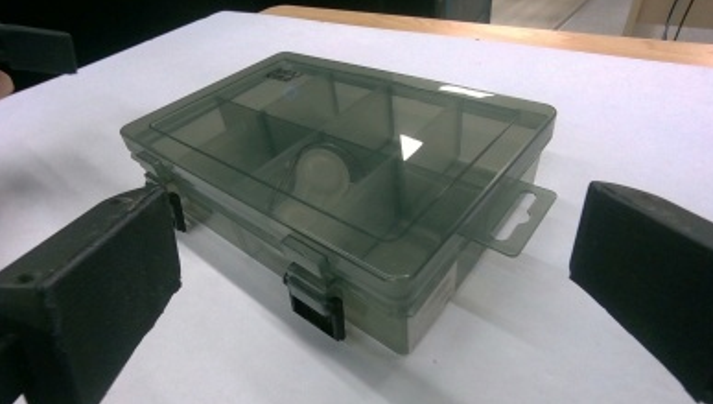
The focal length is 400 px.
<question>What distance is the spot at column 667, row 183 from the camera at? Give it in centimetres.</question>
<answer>The spot at column 667, row 183 sits about 21.2 centimetres away.</answer>
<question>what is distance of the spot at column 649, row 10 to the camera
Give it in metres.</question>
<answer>The depth is 1.237 metres.</answer>
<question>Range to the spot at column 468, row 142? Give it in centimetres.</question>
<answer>The depth is 18.8 centimetres.</answer>
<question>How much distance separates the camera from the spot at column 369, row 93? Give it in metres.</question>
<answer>0.255 metres, roughly.</answer>
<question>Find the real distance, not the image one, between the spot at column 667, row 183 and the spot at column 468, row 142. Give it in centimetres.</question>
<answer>I'd say 11.4 centimetres.</answer>
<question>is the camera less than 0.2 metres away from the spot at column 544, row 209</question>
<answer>yes</answer>
